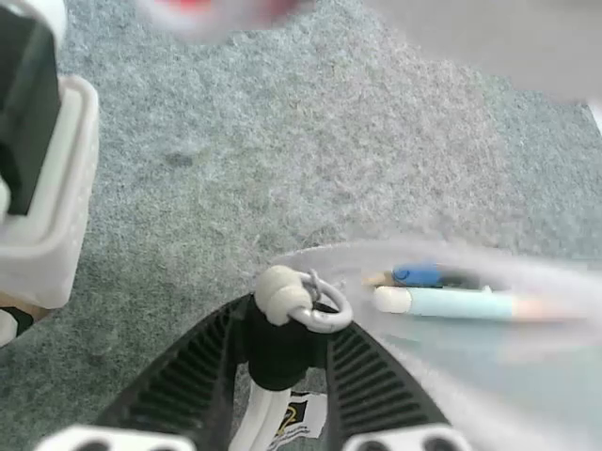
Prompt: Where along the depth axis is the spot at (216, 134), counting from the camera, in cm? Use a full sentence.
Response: Relative to the camera, the spot at (216, 134) sits at a depth of 24.2 cm.

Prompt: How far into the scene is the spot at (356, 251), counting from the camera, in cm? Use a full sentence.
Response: In camera coordinates, the spot at (356, 251) has a depth of 25.1 cm.

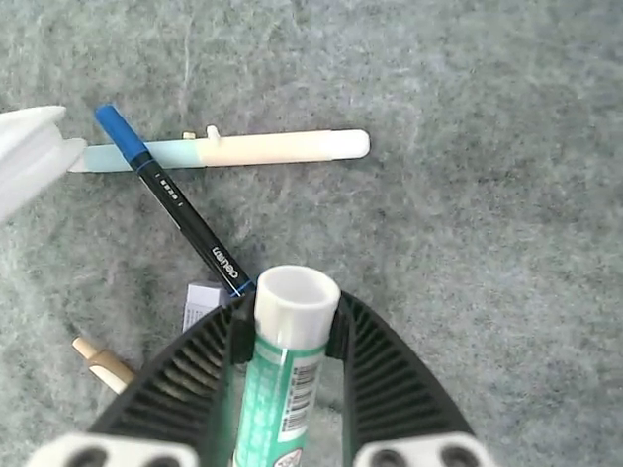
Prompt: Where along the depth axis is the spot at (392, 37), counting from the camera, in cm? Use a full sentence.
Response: Relative to the camera, the spot at (392, 37) sits at a depth of 19.0 cm.

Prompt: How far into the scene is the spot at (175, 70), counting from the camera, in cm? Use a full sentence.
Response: In camera coordinates, the spot at (175, 70) has a depth of 21.5 cm.

